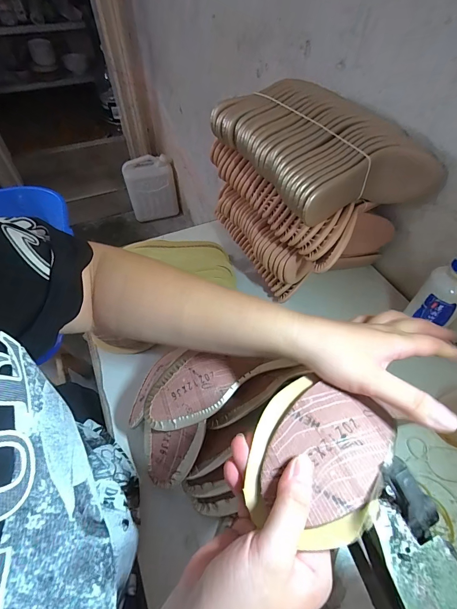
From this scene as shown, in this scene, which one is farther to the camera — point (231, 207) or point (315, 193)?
point (231, 207)

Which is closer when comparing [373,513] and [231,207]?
[373,513]

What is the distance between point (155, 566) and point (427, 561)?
274 mm

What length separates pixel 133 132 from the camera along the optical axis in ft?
5.954

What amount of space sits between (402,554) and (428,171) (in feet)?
1.398

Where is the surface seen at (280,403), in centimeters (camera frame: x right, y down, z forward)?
(4.3, 8.1, 25.8)

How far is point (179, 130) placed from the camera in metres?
1.398

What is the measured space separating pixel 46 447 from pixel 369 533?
0.722 ft

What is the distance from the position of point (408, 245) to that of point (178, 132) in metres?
1.274

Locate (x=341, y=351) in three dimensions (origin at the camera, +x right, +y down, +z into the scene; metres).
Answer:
(0.090, 0.037, 0.247)

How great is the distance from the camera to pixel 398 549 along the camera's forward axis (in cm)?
20.1

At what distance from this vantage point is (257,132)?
400 millimetres

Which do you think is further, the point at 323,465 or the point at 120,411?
the point at 120,411

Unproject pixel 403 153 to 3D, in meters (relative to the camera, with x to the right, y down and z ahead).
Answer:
(0.225, -0.194, 0.383)

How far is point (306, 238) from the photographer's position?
0.396 m

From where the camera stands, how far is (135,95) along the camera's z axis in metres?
1.593

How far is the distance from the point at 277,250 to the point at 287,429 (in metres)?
0.282

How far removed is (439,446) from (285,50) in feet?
2.384

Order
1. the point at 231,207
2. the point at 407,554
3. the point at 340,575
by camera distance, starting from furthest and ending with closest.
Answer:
1. the point at 231,207
2. the point at 340,575
3. the point at 407,554

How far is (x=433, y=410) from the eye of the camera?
219 mm

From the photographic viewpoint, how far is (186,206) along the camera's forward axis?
5.700ft

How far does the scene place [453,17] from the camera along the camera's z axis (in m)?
0.332

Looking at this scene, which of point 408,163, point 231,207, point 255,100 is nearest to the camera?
point 408,163
